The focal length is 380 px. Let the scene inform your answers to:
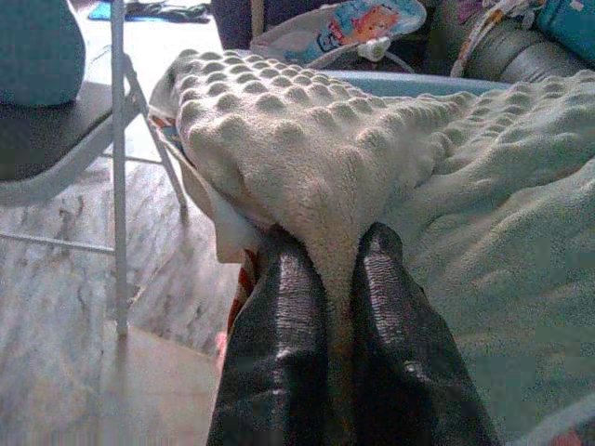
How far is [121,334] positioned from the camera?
0.844 metres

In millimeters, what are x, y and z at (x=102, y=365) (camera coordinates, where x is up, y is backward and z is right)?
(-302, -796, -422)

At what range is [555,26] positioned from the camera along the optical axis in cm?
102.6

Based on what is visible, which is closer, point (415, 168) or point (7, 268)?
point (415, 168)

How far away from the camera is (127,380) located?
77.9 cm

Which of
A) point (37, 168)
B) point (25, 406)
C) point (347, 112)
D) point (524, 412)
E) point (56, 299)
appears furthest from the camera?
point (56, 299)

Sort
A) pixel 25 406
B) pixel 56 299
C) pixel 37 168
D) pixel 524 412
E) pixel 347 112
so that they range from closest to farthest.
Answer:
pixel 524 412 → pixel 347 112 → pixel 37 168 → pixel 25 406 → pixel 56 299

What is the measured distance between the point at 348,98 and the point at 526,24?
51.50 inches

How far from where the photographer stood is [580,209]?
95 mm

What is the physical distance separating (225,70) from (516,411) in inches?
6.23

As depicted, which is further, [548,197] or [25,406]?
[25,406]

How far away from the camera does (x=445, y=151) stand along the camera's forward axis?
0.437 feet

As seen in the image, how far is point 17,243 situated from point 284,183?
3.873ft

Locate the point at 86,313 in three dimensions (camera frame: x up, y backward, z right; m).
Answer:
(-0.210, -0.872, -0.499)

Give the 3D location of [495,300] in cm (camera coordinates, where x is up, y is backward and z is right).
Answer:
(-1.9, -9.1, 4.7)

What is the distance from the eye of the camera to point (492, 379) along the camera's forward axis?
0.083m

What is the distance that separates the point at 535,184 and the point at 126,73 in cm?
78.4

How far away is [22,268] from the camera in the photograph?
0.942 meters

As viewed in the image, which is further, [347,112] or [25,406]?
[25,406]

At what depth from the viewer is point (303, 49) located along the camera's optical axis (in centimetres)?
151.3

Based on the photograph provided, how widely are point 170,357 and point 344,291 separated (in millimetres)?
850

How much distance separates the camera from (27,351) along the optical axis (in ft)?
2.639

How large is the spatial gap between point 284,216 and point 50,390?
2.984 feet
